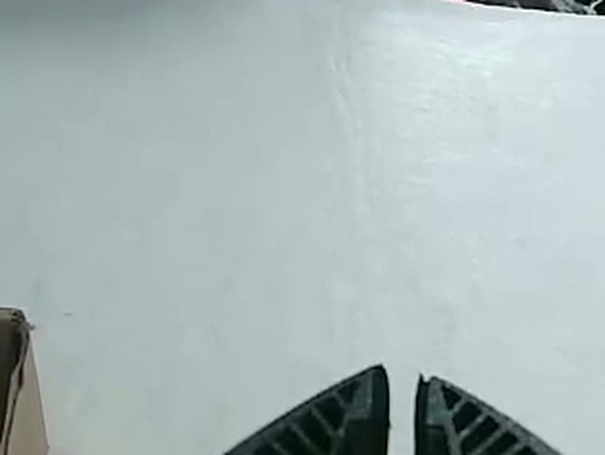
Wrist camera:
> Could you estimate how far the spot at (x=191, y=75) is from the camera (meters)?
The camera is 0.376 meters from the spot at (x=191, y=75).
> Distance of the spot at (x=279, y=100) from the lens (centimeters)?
About 36.8 centimeters from the camera.
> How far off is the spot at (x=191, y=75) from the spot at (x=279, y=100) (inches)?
Around 1.5 inches, point to point.
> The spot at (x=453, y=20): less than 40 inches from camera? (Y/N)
Y
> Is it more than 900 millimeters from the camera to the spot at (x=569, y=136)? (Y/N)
N
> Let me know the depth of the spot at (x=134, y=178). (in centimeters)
About 32.3 centimeters.
